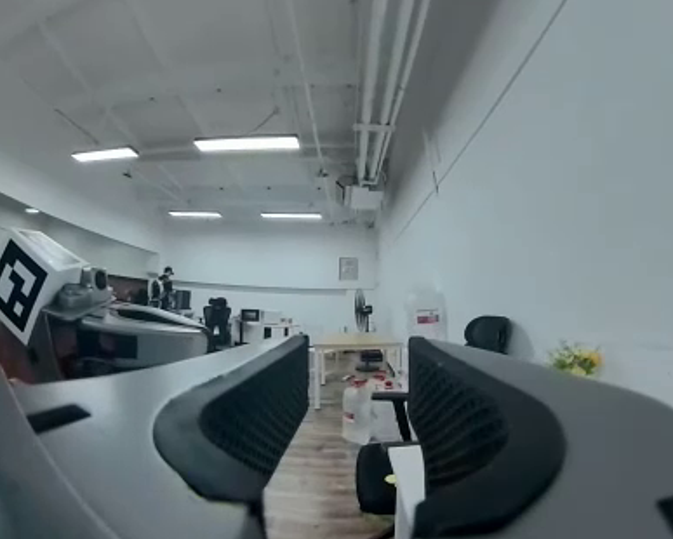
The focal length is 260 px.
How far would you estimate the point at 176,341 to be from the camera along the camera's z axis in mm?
190

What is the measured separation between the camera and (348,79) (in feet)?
8.19

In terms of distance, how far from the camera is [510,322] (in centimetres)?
108.8

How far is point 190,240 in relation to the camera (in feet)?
19.45

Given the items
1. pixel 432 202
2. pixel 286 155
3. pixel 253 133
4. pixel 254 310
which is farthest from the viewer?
pixel 254 310

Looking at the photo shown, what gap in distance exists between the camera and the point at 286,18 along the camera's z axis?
68.06 inches

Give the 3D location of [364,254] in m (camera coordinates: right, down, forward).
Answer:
(0.589, -0.305, 5.599)

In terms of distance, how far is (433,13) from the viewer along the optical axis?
1.42 metres

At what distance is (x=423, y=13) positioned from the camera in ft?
3.08

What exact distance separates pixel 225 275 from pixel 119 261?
2.78 metres

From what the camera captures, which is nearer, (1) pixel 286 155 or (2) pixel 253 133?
(2) pixel 253 133

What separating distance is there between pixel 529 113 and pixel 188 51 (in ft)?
10.55

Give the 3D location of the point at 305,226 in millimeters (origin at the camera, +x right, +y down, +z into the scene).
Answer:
(-696, -920, 5722)

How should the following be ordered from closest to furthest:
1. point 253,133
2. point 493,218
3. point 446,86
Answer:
point 493,218 → point 446,86 → point 253,133

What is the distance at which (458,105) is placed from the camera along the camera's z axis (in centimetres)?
138.6

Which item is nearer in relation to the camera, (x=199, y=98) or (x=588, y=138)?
(x=588, y=138)

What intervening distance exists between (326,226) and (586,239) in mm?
5240

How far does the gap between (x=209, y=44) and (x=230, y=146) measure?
1.15m

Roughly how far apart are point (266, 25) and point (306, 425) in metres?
3.97

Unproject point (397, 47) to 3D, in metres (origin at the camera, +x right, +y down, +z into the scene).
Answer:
(0.359, -1.334, 1.218)

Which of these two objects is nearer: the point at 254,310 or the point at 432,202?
the point at 432,202

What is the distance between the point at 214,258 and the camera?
586.4cm

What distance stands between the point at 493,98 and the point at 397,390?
230.3 cm
